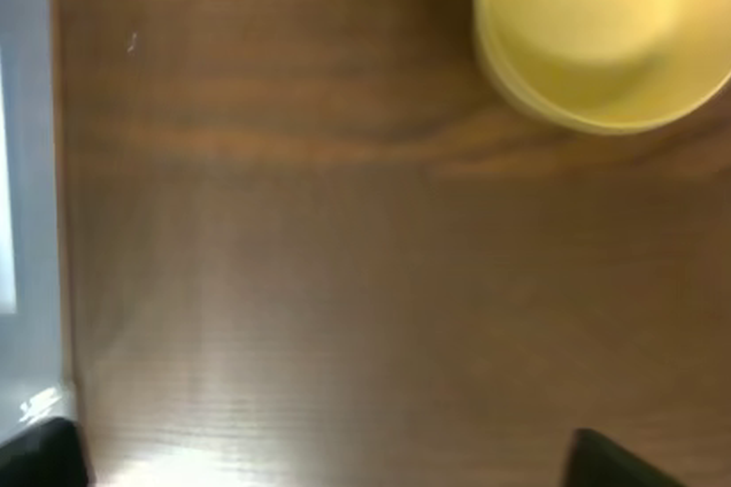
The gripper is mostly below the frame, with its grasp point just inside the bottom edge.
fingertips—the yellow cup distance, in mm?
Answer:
~276 mm
